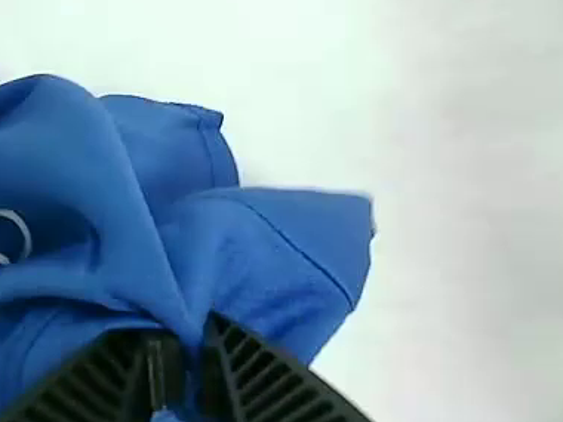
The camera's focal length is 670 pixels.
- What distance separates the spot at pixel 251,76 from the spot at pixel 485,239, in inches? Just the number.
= 4.1
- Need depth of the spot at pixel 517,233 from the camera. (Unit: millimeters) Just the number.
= 253
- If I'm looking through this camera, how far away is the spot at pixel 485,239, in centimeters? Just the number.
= 25.4
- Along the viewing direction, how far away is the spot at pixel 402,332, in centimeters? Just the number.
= 25.9
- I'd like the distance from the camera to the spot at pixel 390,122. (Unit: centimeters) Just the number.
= 25.0
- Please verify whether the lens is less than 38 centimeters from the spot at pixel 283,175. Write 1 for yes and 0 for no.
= 1
